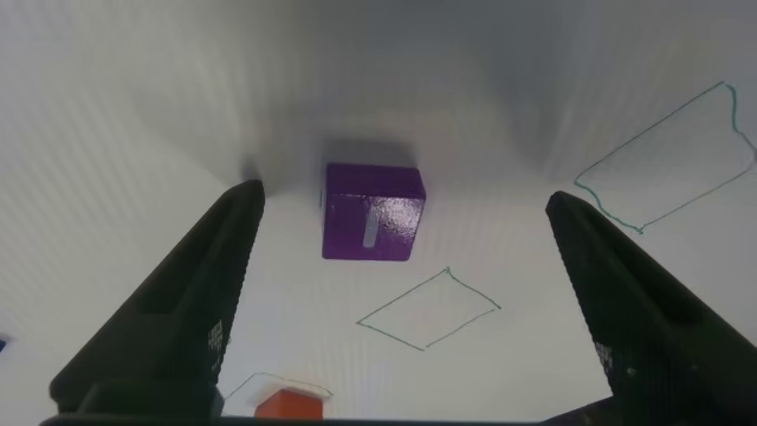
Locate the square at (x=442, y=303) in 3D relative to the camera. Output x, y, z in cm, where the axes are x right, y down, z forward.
(3.1, 4.0, 17.7)
